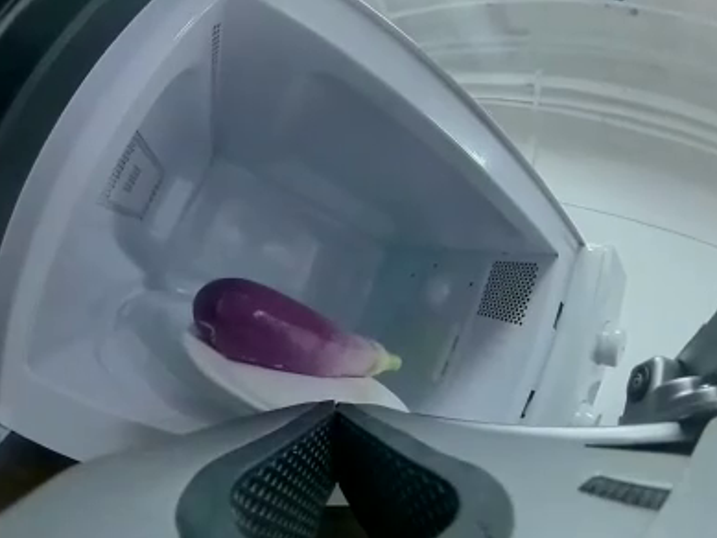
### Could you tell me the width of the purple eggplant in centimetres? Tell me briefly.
For the purple eggplant, the width is 3.8 centimeters.

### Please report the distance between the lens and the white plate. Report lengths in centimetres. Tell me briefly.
The depth of the white plate is 13.2 centimeters.

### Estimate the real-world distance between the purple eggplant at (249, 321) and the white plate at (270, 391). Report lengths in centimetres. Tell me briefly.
distance from the purple eggplant at (249, 321) to the white plate at (270, 391) is roughly 3.7 centimeters

